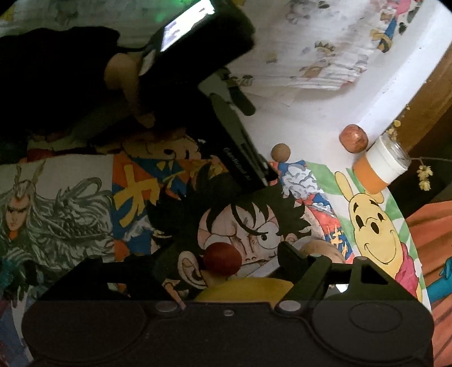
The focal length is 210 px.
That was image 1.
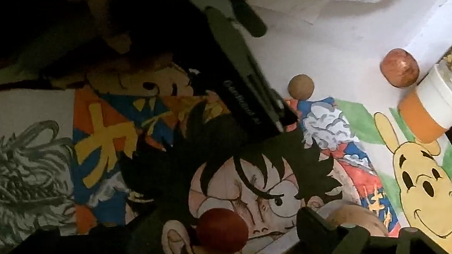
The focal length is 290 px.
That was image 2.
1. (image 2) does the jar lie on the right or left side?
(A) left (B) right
(B) right
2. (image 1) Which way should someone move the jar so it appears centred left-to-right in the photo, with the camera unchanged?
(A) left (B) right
(A) left
